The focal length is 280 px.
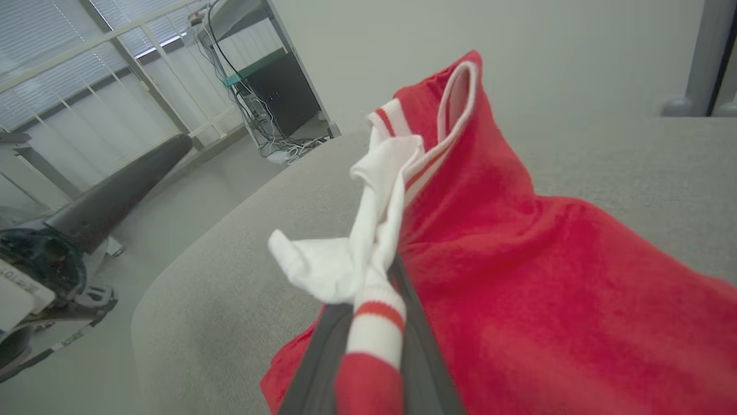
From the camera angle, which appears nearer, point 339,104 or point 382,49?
point 382,49

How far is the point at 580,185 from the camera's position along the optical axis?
0.722 ft

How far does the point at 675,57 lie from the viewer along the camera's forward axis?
0.409 m

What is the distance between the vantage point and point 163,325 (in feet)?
1.076

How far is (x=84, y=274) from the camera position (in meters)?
0.135

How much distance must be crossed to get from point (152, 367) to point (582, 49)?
2.553 feet

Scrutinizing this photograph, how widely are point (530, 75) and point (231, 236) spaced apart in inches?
25.41

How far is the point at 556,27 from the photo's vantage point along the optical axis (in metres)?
0.488

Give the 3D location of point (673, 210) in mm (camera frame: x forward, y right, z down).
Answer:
(170, 193, -11)

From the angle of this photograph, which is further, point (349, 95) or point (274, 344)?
point (349, 95)

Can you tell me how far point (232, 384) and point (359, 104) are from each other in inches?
35.40

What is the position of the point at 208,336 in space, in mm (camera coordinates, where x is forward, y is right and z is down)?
(281, -158, 107)

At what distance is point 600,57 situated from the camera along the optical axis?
1.559 ft

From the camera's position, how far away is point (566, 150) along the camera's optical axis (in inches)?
10.52

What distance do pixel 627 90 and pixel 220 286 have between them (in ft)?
2.362

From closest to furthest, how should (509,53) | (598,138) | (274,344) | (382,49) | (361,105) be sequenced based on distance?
1. (274,344)
2. (598,138)
3. (509,53)
4. (382,49)
5. (361,105)

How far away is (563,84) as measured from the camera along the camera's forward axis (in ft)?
1.772

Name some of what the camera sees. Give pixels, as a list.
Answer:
- cloth (375, 323)
